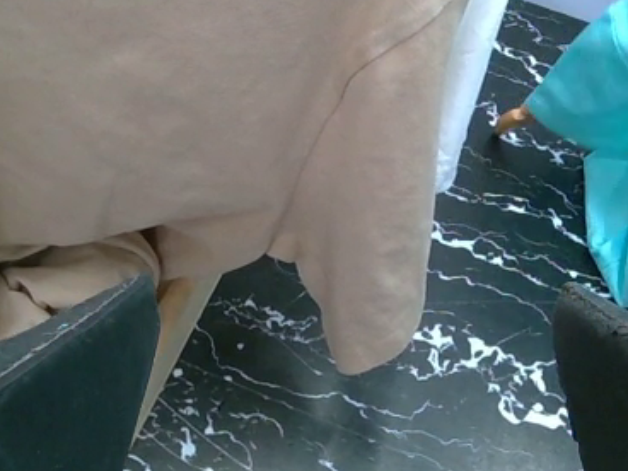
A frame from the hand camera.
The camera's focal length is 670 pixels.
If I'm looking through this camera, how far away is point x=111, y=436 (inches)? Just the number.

5

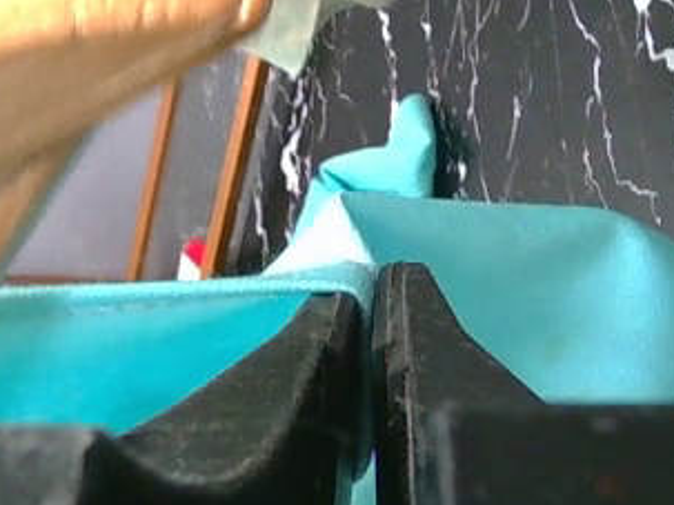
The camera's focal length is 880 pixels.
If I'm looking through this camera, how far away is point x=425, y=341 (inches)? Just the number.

4

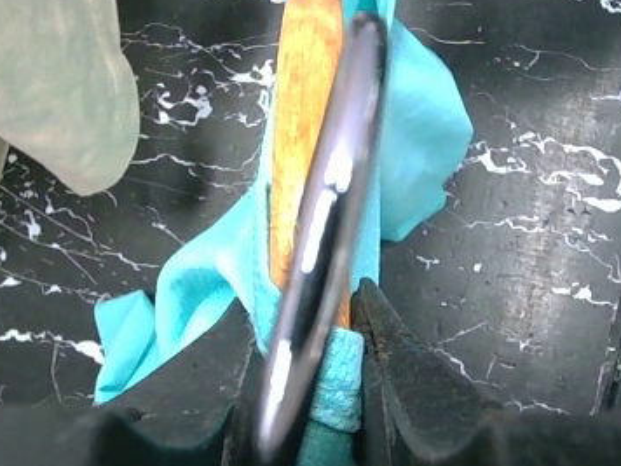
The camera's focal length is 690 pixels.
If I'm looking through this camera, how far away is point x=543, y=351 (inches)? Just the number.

18

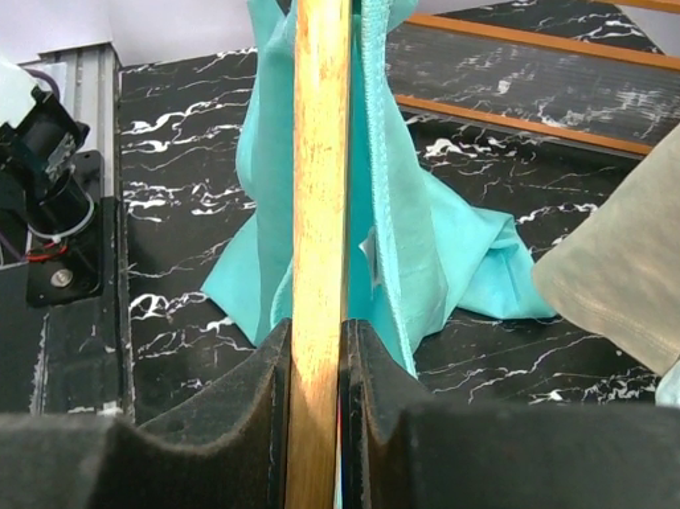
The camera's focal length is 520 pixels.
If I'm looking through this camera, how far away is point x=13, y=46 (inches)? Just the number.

28

